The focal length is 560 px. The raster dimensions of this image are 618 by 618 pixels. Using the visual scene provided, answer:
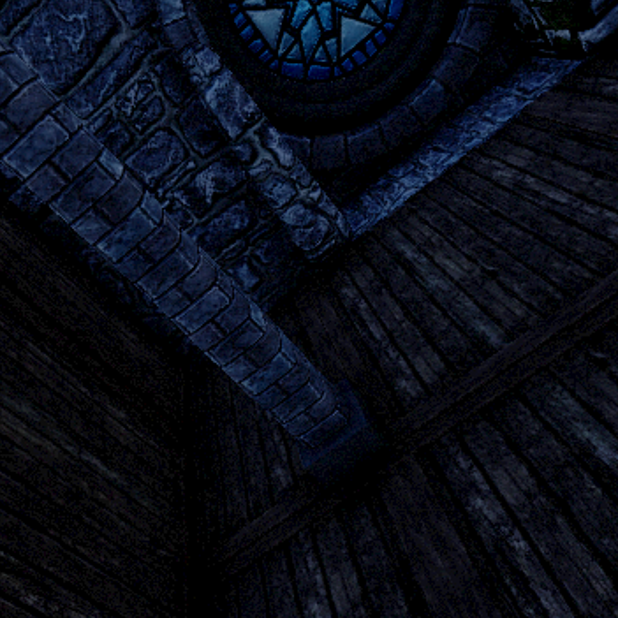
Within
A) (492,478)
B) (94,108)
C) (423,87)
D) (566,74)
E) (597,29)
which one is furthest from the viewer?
(423,87)

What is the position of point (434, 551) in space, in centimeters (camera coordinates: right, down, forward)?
(68, 135, 326)

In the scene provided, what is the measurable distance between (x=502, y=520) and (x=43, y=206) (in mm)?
4810

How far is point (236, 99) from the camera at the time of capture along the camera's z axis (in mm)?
5090

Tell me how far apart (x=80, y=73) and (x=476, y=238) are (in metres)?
3.84

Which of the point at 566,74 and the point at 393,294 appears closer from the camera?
the point at 393,294

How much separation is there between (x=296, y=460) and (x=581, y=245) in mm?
2631

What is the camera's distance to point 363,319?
17.1ft

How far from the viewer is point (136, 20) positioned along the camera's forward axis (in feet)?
15.8

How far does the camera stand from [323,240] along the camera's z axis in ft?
19.4

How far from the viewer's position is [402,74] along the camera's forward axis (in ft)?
21.6

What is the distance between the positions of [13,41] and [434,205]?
166 inches

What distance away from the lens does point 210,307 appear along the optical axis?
3214 mm

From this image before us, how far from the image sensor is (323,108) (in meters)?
6.56

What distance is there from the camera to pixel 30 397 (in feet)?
12.2

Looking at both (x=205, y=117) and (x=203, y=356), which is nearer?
(x=205, y=117)

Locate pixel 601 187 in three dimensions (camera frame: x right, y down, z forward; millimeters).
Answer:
(2203, -937, 4530)

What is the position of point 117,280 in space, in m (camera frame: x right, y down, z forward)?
(-2.09, -0.31, 5.90)

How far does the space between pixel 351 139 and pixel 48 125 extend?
4.54m

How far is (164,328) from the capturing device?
6281 millimetres

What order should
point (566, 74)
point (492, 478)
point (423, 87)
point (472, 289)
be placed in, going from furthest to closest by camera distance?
point (423, 87), point (566, 74), point (472, 289), point (492, 478)

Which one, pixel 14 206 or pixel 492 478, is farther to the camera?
pixel 14 206

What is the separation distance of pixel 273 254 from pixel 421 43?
116 inches
